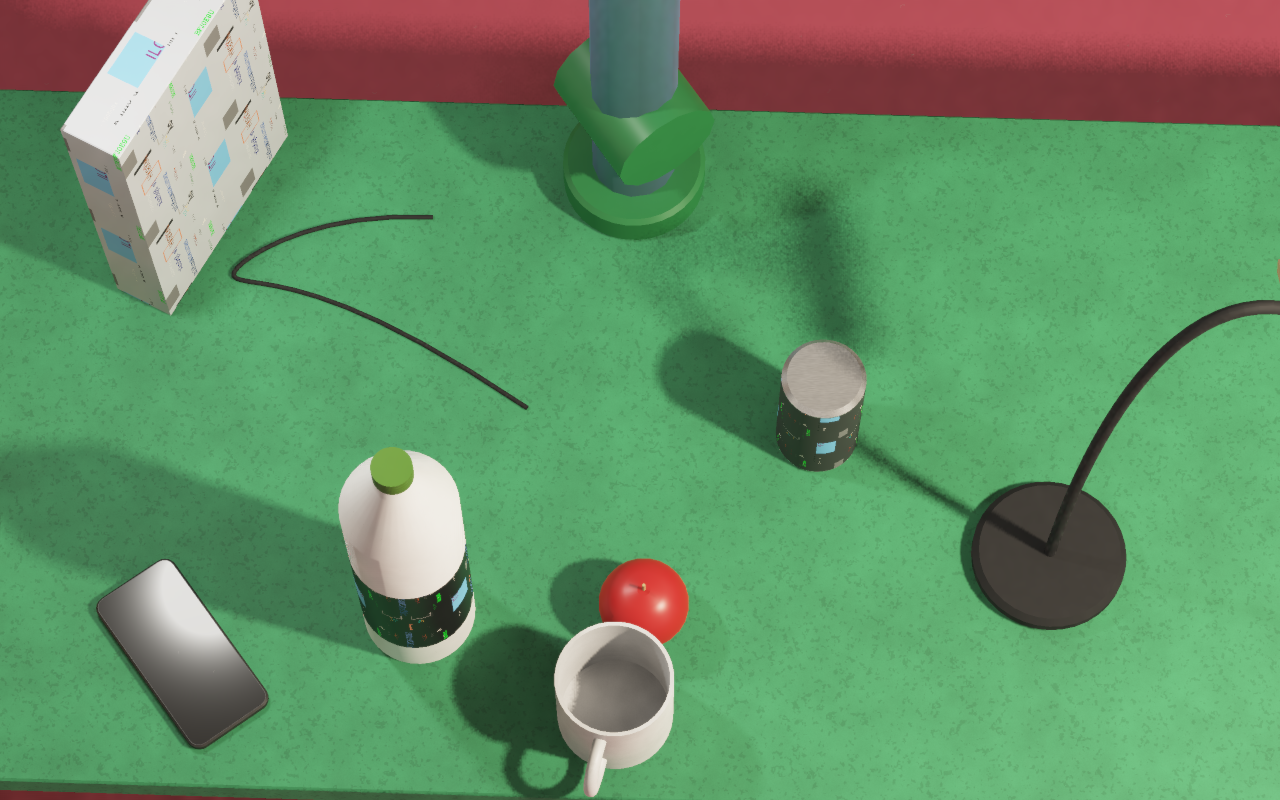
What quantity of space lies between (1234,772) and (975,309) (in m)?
0.434

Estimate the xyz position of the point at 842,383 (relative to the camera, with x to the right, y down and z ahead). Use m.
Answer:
(0.156, -0.013, 2.495)

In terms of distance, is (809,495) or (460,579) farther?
(809,495)

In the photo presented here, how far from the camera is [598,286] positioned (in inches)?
104.75

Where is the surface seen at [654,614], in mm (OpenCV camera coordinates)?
(11, 165, 2488)

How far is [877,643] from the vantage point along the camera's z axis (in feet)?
8.339

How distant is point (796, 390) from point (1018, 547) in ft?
0.740

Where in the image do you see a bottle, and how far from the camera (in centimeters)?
(408, 555), 231.7 centimeters

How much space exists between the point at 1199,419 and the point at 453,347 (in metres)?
0.608

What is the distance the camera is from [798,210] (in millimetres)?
2687

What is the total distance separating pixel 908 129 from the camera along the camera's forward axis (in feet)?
8.911

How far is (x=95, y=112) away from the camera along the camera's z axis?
2402mm

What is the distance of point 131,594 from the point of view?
2.549m

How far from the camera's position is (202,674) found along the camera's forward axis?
2.524 m

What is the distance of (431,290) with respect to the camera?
2659mm

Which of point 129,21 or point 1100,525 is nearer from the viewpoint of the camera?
point 1100,525

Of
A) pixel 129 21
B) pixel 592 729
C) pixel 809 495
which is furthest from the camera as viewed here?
pixel 129 21

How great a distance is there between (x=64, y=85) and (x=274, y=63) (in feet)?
0.750
